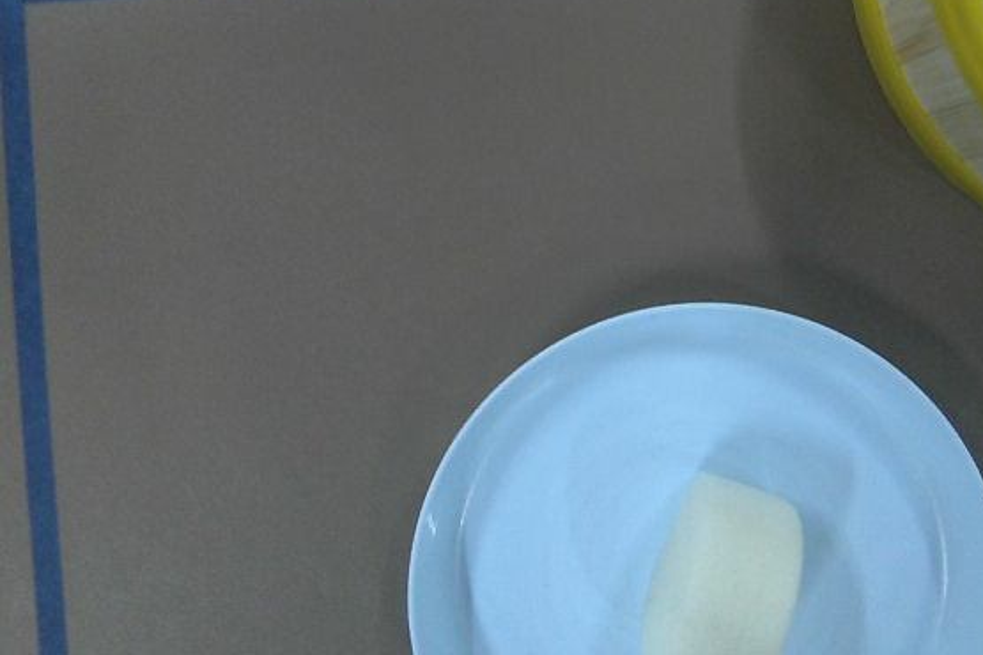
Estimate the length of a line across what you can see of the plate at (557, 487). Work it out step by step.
True size ≈ 16.7 cm
Edge pixels: (434, 479), (980, 479)
Size in pixels = 980 - 434 = 546 px
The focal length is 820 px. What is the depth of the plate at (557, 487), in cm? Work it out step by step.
Distance = focal length * true size / size in pixels = 820 * 16.7 / 546 = 25.1 cm
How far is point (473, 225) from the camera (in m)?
0.27
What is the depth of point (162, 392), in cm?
27.7
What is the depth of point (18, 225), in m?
0.28
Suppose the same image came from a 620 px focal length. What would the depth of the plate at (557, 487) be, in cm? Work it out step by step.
Distance = focal length * true size / size in pixels = 620 * 16.7 / 546 = 19.0 cm
